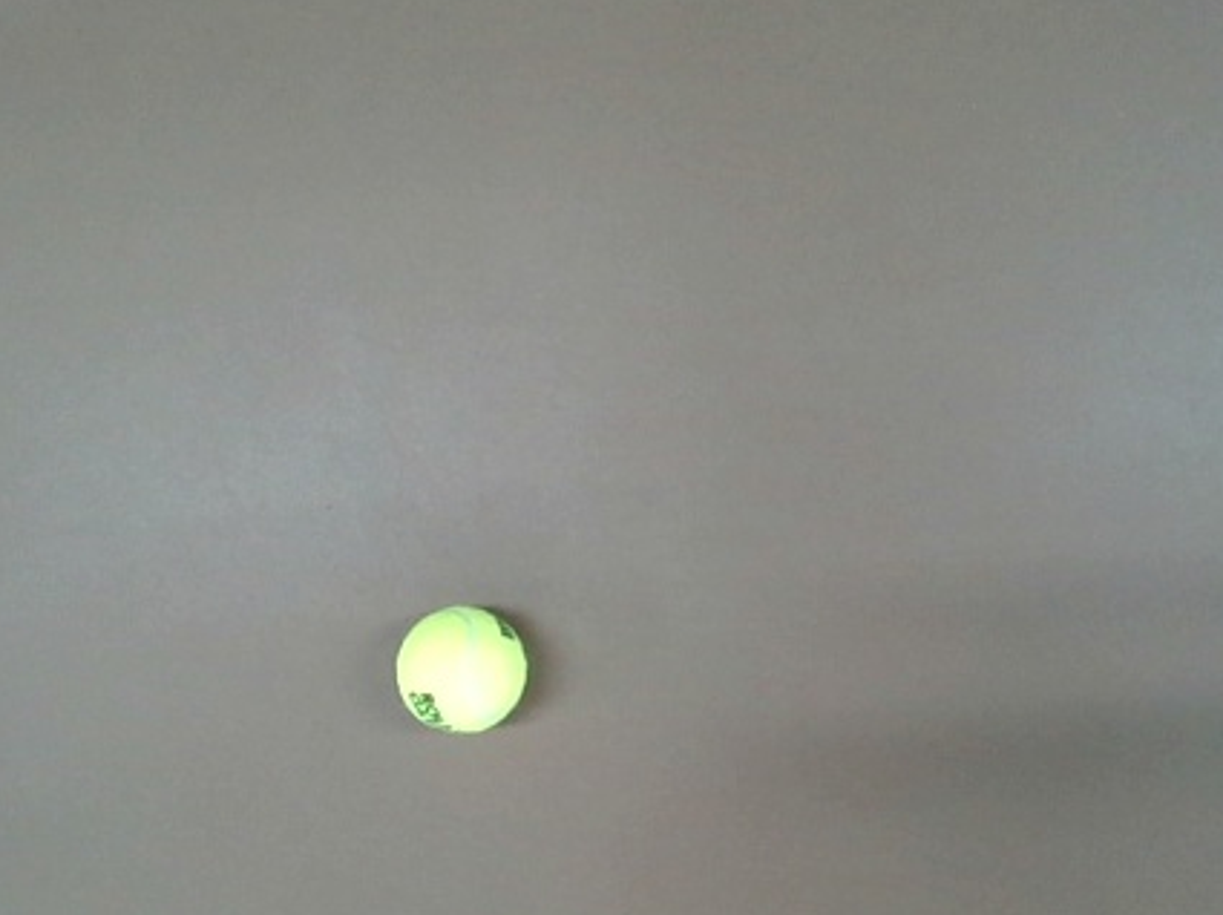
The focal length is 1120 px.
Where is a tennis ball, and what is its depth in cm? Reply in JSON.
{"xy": [464, 666], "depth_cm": 57.7}
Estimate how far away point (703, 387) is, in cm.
61.8
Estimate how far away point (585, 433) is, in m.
0.62
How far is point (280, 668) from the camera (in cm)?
64.0
